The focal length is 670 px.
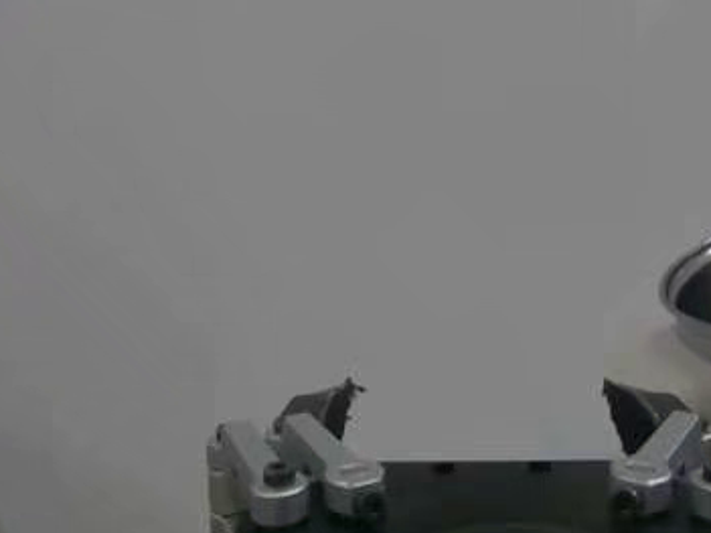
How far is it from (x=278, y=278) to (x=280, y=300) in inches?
0.81

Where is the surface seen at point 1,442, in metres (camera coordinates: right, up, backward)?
(-0.331, -0.165, -0.682)

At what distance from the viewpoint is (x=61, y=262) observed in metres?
0.629

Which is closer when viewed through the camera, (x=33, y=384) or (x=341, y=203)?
(x=341, y=203)

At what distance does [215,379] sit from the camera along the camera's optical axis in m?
0.637

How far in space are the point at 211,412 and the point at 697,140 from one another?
1.640 ft

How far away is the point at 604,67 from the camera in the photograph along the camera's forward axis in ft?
1.733

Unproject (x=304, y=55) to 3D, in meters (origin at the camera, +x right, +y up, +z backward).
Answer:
(-0.041, 0.175, -0.558)

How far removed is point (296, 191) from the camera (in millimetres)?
585

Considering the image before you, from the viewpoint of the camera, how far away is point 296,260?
60.0cm

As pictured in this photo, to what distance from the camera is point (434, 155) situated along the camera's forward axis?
563 millimetres

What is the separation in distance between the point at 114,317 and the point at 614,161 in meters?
0.465

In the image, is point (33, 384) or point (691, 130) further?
point (33, 384)

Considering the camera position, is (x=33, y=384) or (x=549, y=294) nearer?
(x=549, y=294)

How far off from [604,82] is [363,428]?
0.377 m

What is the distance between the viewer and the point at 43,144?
60.6 centimetres

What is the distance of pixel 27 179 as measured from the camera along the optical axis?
0.615 m

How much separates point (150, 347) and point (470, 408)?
0.298 meters

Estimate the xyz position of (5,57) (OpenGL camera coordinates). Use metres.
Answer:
(-0.291, 0.175, -0.593)

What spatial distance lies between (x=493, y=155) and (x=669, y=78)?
161mm

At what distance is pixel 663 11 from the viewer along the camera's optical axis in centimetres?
51.3
